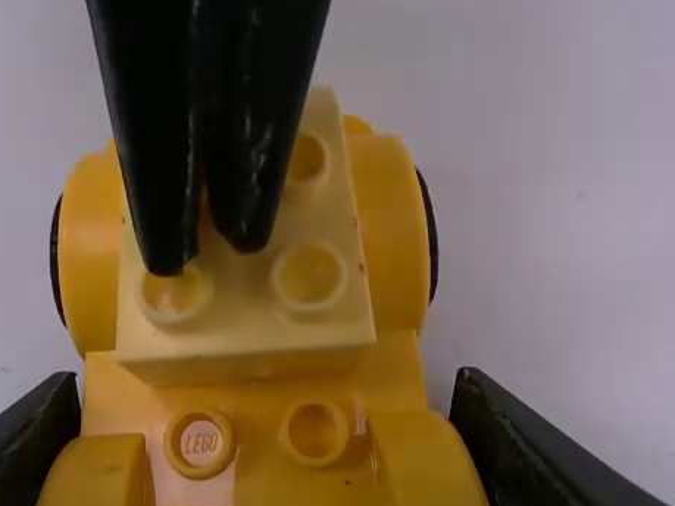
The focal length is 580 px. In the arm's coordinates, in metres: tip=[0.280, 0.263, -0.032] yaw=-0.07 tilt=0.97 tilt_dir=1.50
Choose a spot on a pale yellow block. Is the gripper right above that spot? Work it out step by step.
Pale yellow block: pixel (241, 337)
Spot straight below the gripper: (269, 403)
Offset right in the image ≈ -0.003 m
Offset up in the image ≈ 0.003 m
Image right, in the arm's axes = (cos(yaw), sin(yaw)) = (cos(-0.07), sin(-0.07)) = (0.998, -0.070)
Image up, in the arm's axes = (-sin(yaw), cos(yaw)) = (0.070, 0.998)
Move = offset right · image right + offset up · image up = -0.003 · (0.998, -0.070) + 0.003 · (0.070, 0.998) = (-0.003, 0.003) m
New position = tip + move = (0.280, 0.263) + (-0.003, 0.003) = (0.277, 0.266) m
Length of the move = √((-0.003)² + 0.003²) = 0.004 m
Lined up (within 0.02 m)? 0.004 < 0.02, so yes
